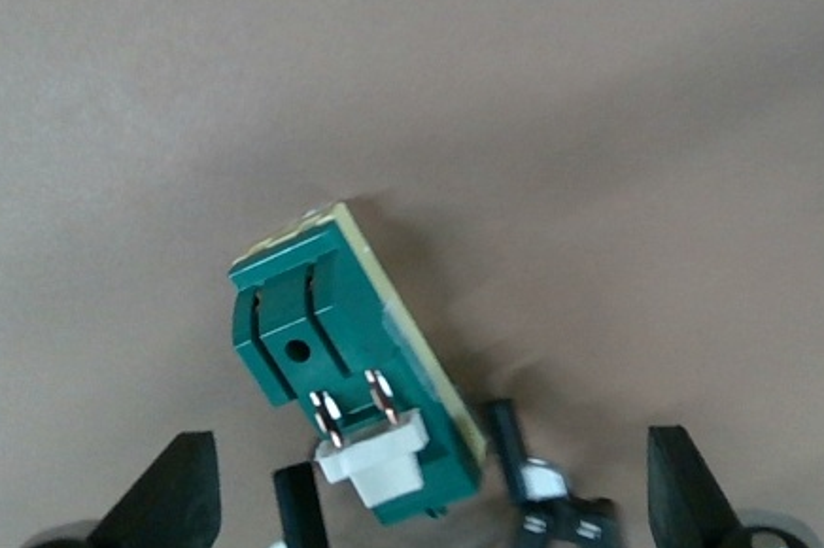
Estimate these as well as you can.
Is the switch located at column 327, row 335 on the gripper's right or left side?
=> left
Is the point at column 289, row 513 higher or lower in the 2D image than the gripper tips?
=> lower
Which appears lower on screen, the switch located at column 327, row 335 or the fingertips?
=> the fingertips
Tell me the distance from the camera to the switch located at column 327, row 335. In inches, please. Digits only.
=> 9.4
